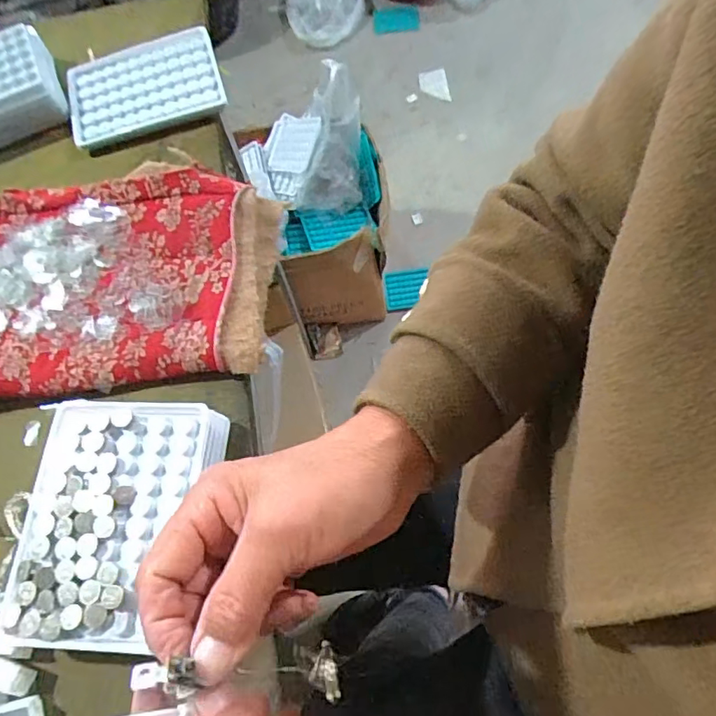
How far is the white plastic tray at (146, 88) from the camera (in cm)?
45.2
